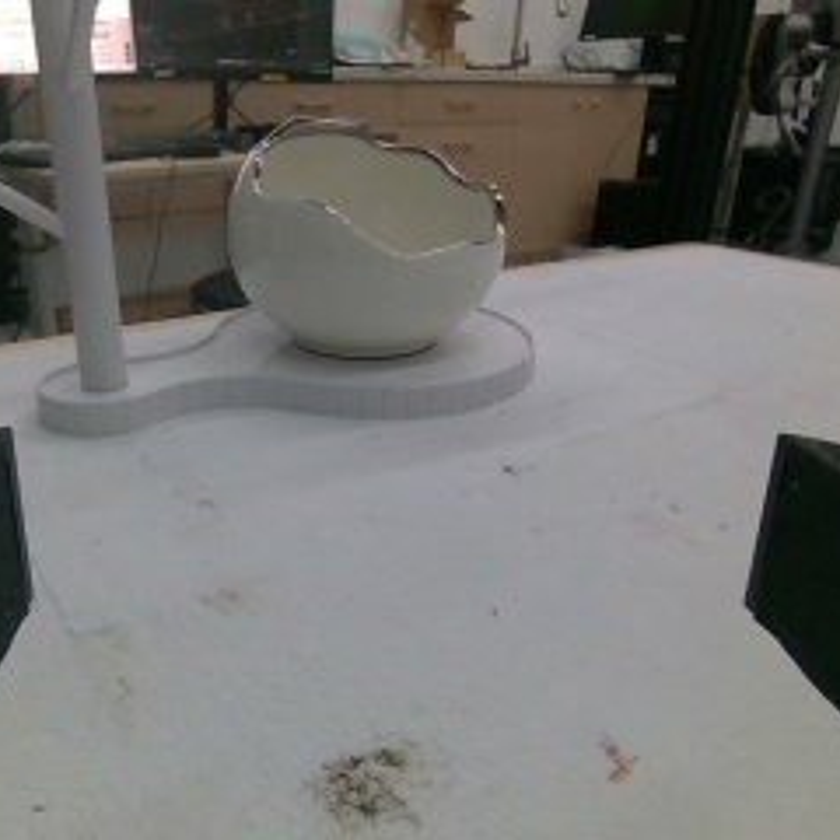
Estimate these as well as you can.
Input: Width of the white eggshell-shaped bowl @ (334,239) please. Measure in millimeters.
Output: ~125 millimeters.
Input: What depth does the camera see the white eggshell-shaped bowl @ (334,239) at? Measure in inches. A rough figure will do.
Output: ~13 inches.
